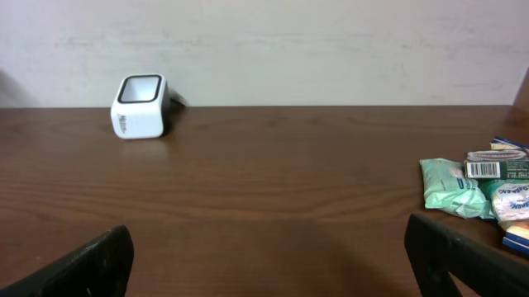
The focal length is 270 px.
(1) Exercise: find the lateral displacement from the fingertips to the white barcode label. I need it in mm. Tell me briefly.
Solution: Should be 268 mm to the right.
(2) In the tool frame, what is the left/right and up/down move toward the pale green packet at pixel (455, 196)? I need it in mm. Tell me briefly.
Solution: It's 227 mm to the right and 112 mm down.
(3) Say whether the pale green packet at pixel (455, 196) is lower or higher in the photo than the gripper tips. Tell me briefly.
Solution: The pale green packet at pixel (455, 196) is higher in the photo.
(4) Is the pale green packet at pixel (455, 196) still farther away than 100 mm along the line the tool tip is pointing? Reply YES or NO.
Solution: YES
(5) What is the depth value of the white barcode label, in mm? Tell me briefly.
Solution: Its depth is about 327 mm.
